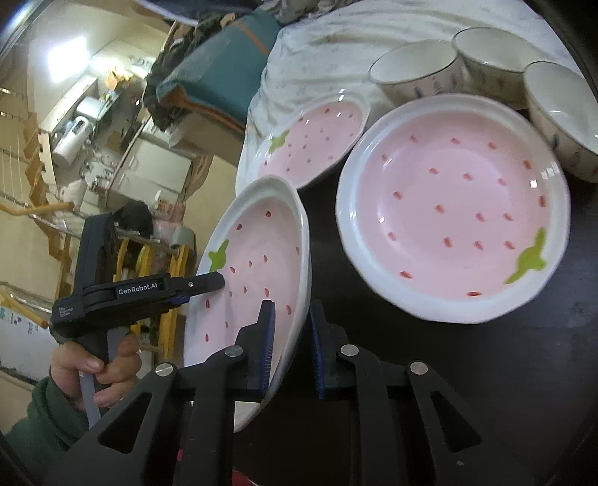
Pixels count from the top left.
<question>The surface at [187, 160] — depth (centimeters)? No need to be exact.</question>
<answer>238cm</answer>
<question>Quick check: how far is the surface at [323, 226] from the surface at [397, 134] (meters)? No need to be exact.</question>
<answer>0.12m</answer>
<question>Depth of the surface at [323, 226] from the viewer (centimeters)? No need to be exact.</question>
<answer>24cm</answer>
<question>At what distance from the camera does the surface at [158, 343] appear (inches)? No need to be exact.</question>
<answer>50in</answer>
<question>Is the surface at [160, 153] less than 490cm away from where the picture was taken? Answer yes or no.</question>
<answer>Yes</answer>
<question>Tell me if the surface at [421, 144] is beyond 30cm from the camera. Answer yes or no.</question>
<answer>No</answer>
